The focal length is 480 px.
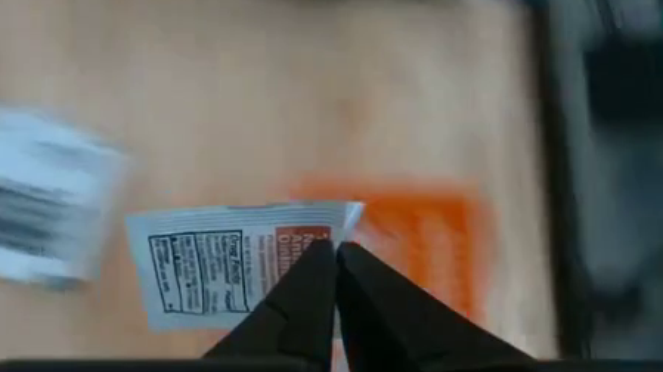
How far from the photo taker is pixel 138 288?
0.180 m

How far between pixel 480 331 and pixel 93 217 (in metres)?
0.150

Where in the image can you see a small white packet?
(238, 262)

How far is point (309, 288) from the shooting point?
3.15 inches

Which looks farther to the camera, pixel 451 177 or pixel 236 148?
pixel 451 177

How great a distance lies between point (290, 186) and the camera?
0.755 ft

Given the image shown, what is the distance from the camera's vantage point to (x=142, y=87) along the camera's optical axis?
7.31 inches

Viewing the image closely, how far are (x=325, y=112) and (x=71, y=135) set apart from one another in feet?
0.403

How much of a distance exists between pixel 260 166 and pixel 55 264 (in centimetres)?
9.5

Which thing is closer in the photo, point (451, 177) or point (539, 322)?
point (451, 177)

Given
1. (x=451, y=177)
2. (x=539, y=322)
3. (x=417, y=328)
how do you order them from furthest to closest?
1. (x=539, y=322)
2. (x=451, y=177)
3. (x=417, y=328)

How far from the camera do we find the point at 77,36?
6.70 inches

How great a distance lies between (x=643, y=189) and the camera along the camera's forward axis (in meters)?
0.401

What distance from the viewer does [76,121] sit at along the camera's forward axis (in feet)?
0.553

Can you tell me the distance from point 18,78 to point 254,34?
0.338 ft

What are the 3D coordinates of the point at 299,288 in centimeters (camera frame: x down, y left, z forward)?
(1.7, 0.6, 8.0)

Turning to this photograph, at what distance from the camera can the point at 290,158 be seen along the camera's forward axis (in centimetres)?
23.1

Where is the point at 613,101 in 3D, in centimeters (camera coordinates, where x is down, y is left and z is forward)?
(-6.7, -22.1, 39.5)
